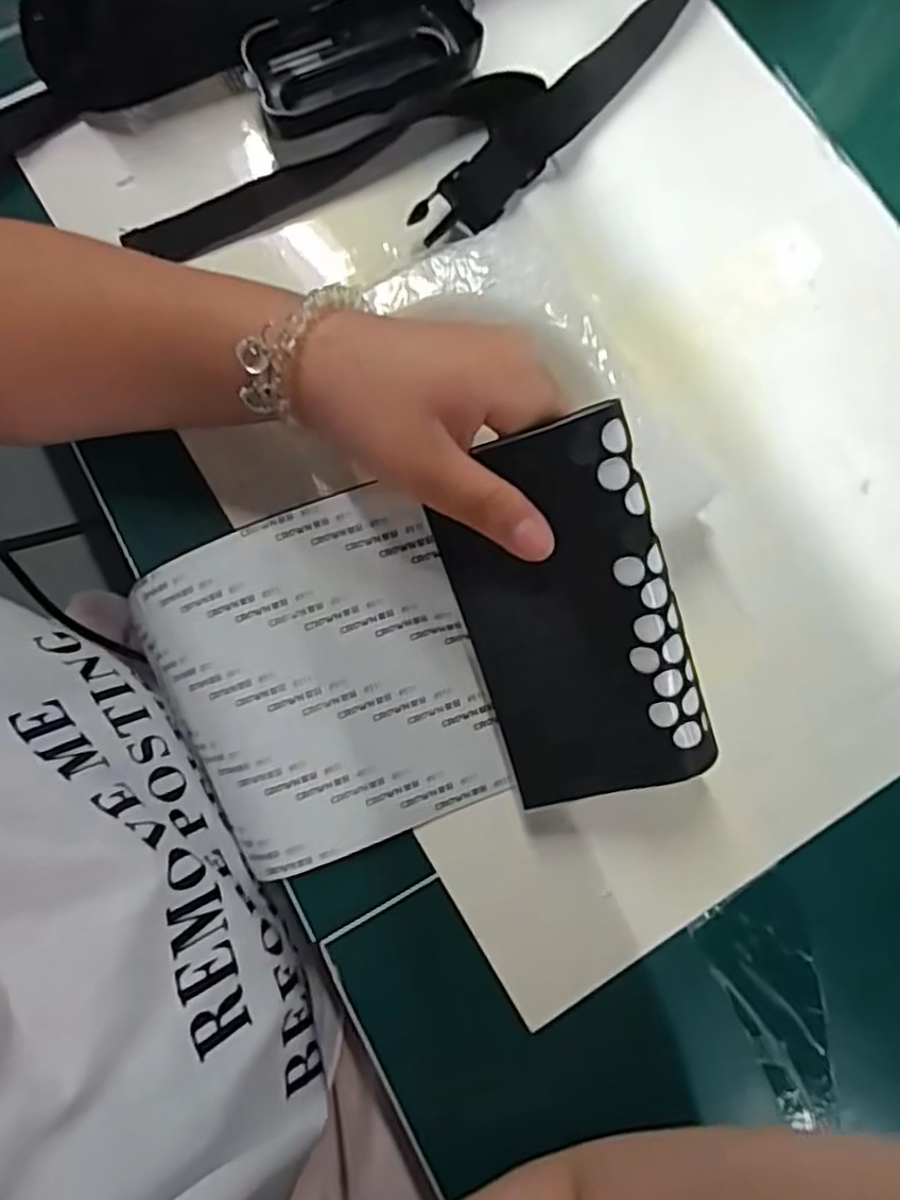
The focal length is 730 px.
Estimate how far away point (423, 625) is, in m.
0.265
